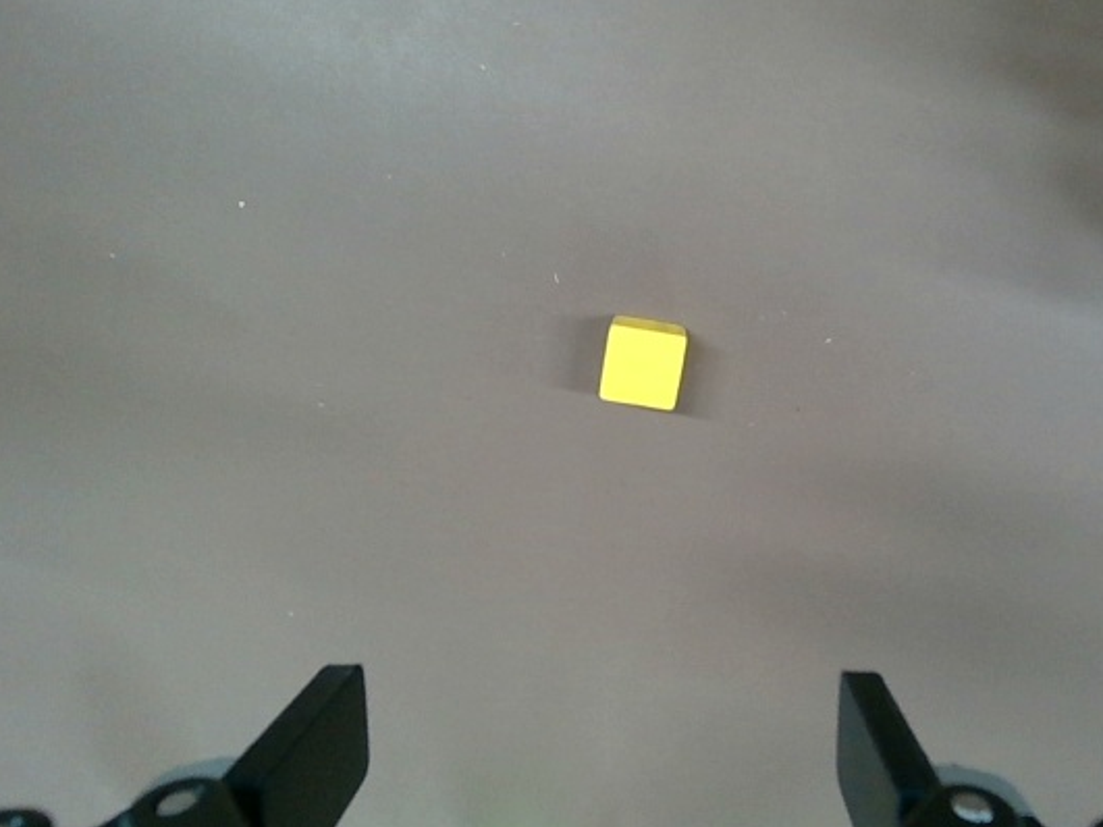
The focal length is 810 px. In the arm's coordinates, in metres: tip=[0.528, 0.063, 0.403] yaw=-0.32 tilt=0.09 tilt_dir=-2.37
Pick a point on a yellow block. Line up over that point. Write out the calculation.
Yellow block: pixel (647, 352)
Where the gripper would land: (664, 382)
Error right in the picture: about -0.011 m
Error up in the picture: about 0.020 m
Picture right, in the arm's axes = (cos(yaw), sin(yaw)) = (cos(-0.32), sin(-0.32)) = (0.949, -0.315)
Picture up, in the arm's axes = (-sin(yaw), cos(yaw)) = (0.315, 0.949)
Move = error right * picture right + error up * picture up = -0.011 * (0.949, -0.315) + 0.020 * (0.315, 0.949) = (-0.004, 0.022) m
Goal = tip + move = (0.528, 0.063) + (-0.004, 0.022) = (0.524, 0.085) m
Distance to move = sqrt((-0.004)^2 + 0.022^2) = 0.022 m
Lined up before the move (within 0.02 m)? 0.022 >= 0.02, so no
